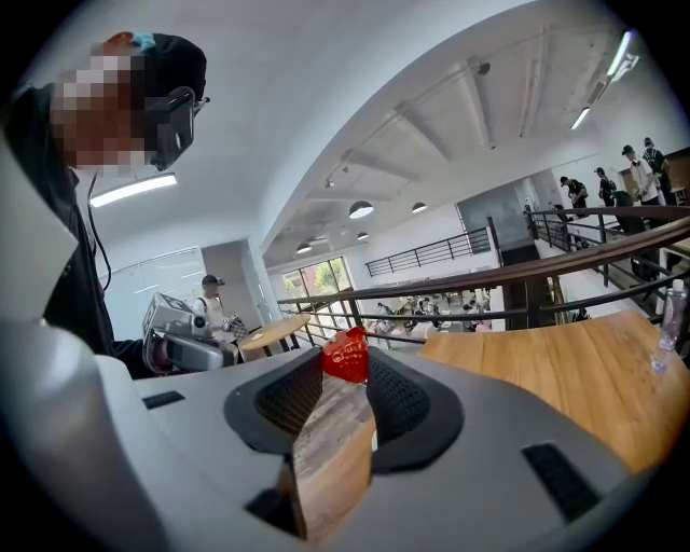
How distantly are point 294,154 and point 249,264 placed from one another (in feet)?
6.235

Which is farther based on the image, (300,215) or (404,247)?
(404,247)

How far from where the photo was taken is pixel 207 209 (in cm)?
187.4

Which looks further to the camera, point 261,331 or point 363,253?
point 363,253

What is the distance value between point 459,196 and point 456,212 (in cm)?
45.7

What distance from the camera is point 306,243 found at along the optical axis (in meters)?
4.290

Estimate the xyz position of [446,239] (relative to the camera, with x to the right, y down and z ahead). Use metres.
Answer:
(2.896, -1.004, 4.206)

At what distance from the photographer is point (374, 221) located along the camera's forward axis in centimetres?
556.7

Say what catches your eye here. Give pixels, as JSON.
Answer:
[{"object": "clear bottle", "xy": [672, 321]}, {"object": "red strawberry", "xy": [346, 355]}]

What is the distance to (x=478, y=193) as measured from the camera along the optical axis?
3.218m

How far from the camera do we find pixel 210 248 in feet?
6.416

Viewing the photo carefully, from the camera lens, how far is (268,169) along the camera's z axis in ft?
5.205

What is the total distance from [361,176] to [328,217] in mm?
1829

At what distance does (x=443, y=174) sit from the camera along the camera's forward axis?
3573 mm

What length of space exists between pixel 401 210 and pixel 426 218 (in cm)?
81.4

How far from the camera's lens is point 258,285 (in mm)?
2387

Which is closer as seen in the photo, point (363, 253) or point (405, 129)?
point (405, 129)

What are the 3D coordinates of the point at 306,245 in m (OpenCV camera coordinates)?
(-1.039, -0.784, 4.221)
